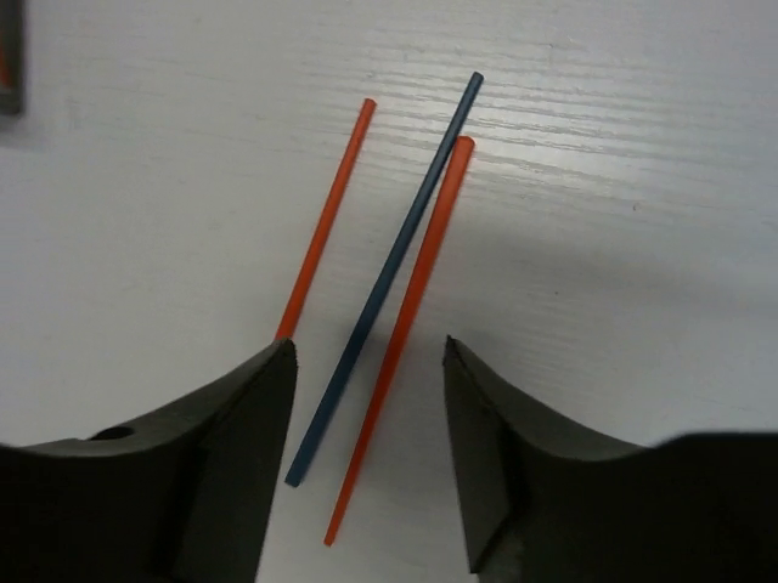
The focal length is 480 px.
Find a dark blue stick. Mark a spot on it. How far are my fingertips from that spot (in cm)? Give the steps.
Where the fingertips would meet: at (369, 351), depth ≈ 14.9 cm
Dark blue stick: at (314, 434), depth ≈ 21.1 cm
Forward = object depth - fingertip depth = 21.1 - 14.9 = 6.2 cm
Right of the fingertips ≈ -2.7 cm
Down from the fingertips ≈ 4.3 cm
Total distance = sqrt(forward^2 + right^2 + down^2) = sqrt(6.2^2 + (-2.7)^2 + 4.3^2) = 8.0 cm
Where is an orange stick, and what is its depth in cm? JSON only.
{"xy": [463, 151], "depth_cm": 17.4}
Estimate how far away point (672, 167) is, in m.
0.164
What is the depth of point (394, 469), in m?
0.208
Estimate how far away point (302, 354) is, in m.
0.206
